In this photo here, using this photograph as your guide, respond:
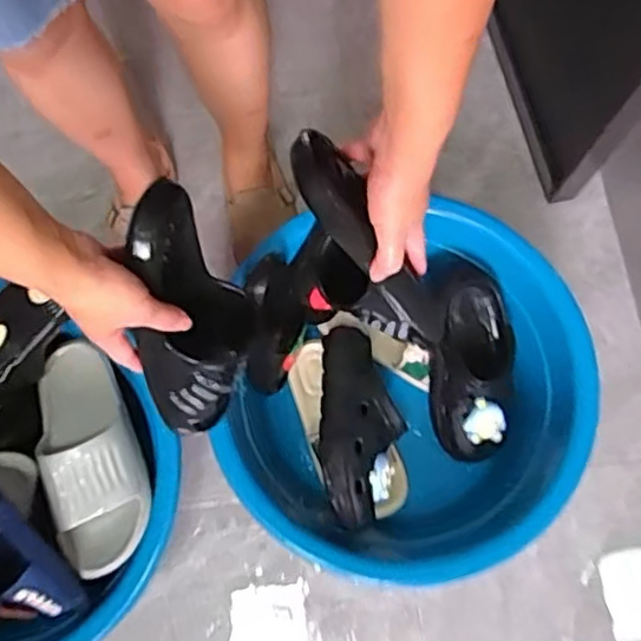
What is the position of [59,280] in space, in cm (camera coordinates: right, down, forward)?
(-16.7, -2.6, 45.2)

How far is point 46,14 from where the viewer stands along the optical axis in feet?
2.010

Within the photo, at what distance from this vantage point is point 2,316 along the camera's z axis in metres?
0.840

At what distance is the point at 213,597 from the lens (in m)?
0.955

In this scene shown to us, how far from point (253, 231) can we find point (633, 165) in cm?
54.5

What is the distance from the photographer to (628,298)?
1052mm

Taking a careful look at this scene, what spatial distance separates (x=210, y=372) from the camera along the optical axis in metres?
0.607

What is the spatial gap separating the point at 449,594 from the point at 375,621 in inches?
3.91

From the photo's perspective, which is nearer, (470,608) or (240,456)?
(240,456)

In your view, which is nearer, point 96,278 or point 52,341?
point 96,278

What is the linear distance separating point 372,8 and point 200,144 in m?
0.384

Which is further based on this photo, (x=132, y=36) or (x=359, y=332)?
(x=132, y=36)

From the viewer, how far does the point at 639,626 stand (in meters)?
0.934

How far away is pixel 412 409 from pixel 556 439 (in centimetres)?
21.1

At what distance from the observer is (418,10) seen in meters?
0.390

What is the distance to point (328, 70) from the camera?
115.4cm

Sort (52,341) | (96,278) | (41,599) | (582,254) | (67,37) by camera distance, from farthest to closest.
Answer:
(582,254), (52,341), (41,599), (67,37), (96,278)

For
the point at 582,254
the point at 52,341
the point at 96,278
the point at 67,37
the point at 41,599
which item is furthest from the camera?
the point at 582,254

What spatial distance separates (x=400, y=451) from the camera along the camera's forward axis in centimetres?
99.3

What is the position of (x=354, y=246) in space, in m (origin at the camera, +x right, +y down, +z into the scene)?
(0.026, -0.057, 0.542)

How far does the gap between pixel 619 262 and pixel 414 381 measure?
35.5 centimetres

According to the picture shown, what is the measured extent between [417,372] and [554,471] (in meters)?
0.220

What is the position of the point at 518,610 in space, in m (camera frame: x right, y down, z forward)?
(0.252, 0.369, 0.955)
